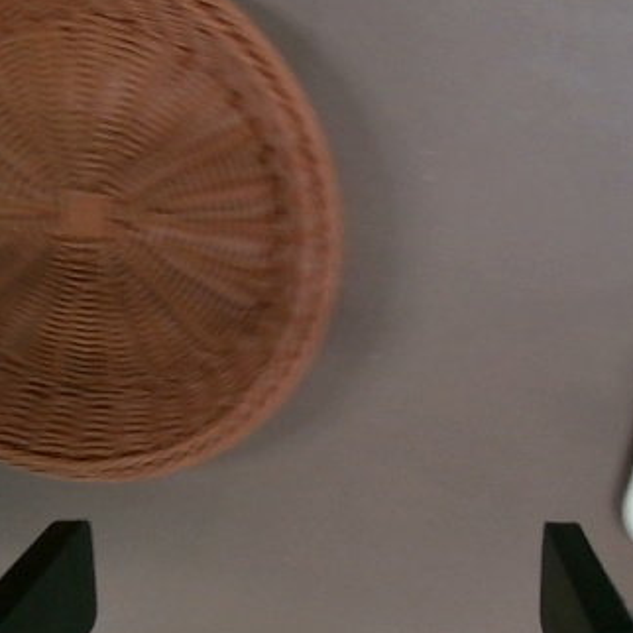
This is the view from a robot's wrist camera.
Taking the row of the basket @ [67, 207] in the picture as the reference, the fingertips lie below it.
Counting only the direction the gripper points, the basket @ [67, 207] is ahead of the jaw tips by 28.7 cm.
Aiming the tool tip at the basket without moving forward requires 16.6 cm to the left and 5.2 cm up.
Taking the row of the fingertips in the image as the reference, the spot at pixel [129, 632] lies below it.
